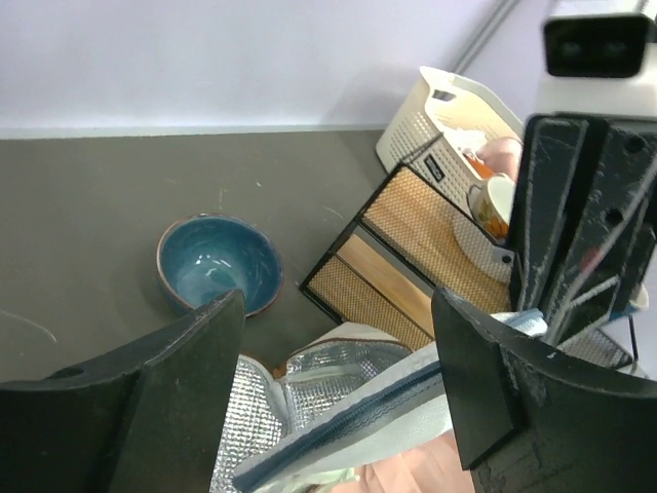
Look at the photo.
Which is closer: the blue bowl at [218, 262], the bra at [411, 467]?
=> The bra
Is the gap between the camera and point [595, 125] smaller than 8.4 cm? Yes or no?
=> No
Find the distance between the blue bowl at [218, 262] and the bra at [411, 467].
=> 31.5 cm
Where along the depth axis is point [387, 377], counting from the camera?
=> 14.8 cm
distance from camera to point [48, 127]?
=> 52.2 cm
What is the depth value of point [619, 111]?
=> 19.2 cm
